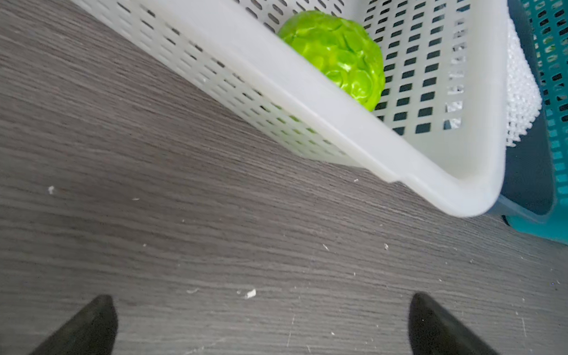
Of the point at 68,31 and the point at 307,192, the one farther from the camera is the point at 307,192.
From the camera's viewpoint, the closer of the point at 478,223 and the point at 285,282 is the point at 285,282.
Looking at the point at 383,13 and the point at 48,7, the one further back is the point at 383,13.
The distance between the camera and the point at 41,277 comes out to 0.124 metres.
Measured point to point, the point at 41,277 and the point at 307,192 are 0.152 metres apart.
